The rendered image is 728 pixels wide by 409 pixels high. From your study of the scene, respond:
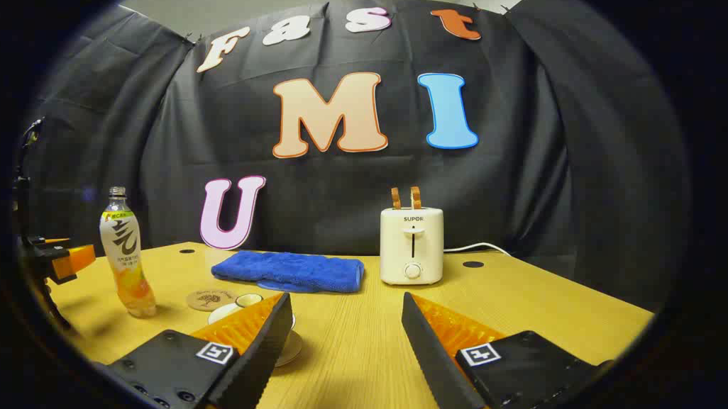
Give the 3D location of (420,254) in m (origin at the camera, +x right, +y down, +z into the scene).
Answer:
(0.113, 0.112, 0.431)

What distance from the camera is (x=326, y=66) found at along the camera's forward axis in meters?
0.696

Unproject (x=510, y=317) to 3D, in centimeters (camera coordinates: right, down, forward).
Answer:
(22.9, 19.8, 25.8)

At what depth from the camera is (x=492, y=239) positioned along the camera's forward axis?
67.5 centimetres

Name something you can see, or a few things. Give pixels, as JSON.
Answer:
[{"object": "water bottle", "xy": [125, 258]}, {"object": "table", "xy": [537, 315]}]

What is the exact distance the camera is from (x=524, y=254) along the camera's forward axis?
63.5 cm

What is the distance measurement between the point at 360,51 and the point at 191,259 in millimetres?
1017

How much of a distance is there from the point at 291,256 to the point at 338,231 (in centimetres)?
22.8

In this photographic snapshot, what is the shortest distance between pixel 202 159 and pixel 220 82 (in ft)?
1.401

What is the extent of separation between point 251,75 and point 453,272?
1102mm

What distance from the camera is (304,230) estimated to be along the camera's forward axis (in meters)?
0.780

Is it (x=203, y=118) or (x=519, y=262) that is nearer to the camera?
(x=519, y=262)

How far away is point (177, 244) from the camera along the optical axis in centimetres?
70.3

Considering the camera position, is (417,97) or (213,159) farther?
(213,159)

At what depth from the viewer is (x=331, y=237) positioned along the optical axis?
76.9 centimetres

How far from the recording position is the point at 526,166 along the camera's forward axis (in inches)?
24.04

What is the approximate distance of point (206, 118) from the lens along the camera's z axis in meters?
0.784

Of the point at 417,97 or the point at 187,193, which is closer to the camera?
the point at 417,97
